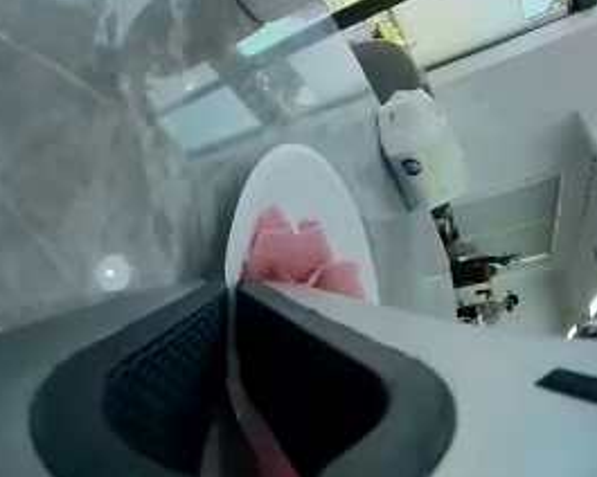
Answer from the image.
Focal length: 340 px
Camera-to-point column 370, row 12 range? Tell me briefly.
Answer:
Somewhere near 263.6 cm.
Estimate the real-world distance between point column 255, row 151 and point column 370, row 12. Tell me briefly.
Answer:
Roughly 324.2 cm in a straight line.
the depth at point column 28, row 205? Tell me briefly.
Answer:
Somewhere near 6.4 cm.
Is point column 23, row 291 further away from the camera than point column 303, row 93? True or false?
Answer:
False
At what distance from the camera does point column 255, row 151 appear? Tell me briefly.
Answer:
About 15.4 cm.
Depth of point column 359, row 10 from the viewer? Tell me briefly.
Answer:
The camera is 264.8 cm from point column 359, row 10.
i need the depth for point column 544, row 32
Tell me briefly.
Answer:
I'd estimate 260.5 cm.
